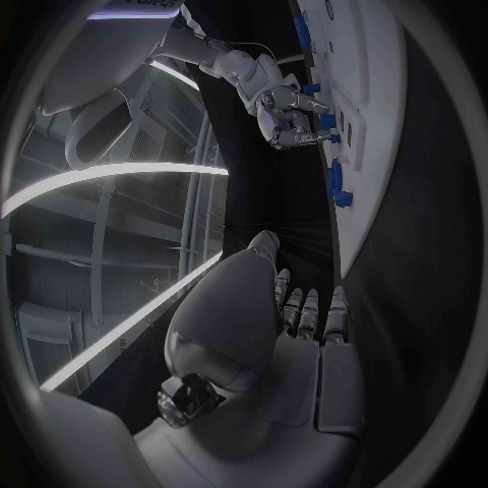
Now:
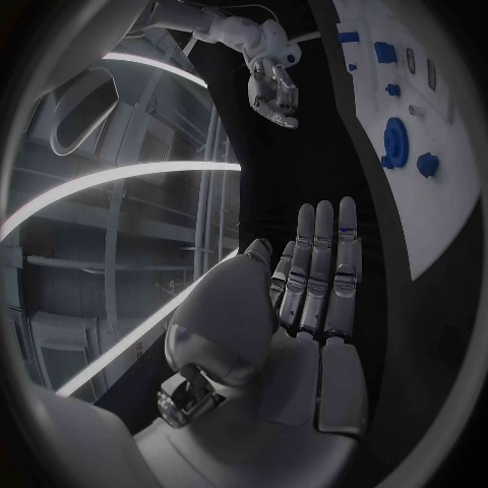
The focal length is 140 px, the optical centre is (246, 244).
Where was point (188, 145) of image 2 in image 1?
[179, 146]
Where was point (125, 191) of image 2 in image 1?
[114, 187]
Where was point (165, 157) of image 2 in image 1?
[156, 155]
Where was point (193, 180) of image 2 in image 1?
[182, 181]
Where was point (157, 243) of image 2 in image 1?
[143, 240]
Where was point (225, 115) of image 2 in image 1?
[216, 122]
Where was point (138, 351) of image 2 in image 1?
[122, 346]
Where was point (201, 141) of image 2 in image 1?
[192, 143]
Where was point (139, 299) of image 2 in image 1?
[124, 295]
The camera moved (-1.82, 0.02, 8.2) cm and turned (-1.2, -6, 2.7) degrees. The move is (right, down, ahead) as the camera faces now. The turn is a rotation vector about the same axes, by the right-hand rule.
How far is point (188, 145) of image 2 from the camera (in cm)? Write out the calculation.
Same point in image 1: (179, 146)
Lens distortion: too large to triangulate
Depth ≈ 251.9 cm
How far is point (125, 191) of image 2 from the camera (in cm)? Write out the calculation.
Same point in image 1: (114, 187)
Lens distortion: too large to triangulate
Depth ≈ 148.7 cm
